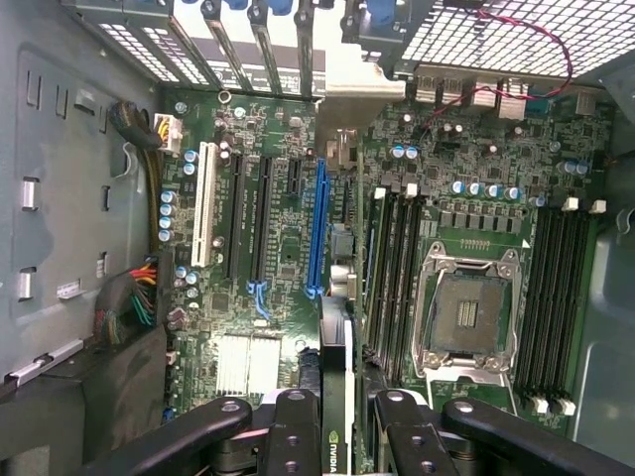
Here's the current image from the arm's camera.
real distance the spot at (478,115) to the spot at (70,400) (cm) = 29.1
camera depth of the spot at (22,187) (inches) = 6.2
